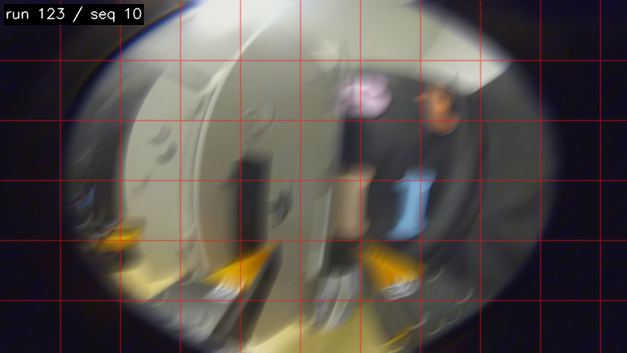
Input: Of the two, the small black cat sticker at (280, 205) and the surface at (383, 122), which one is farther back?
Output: surface at (383, 122)
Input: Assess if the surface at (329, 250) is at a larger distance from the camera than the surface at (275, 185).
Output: yep
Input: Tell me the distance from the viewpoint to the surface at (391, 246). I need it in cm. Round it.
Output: 61
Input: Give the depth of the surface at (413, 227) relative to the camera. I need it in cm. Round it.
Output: 59
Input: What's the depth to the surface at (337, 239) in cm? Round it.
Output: 66
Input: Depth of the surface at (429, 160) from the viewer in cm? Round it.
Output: 58
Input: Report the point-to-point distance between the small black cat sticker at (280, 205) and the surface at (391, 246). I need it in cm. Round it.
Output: 65
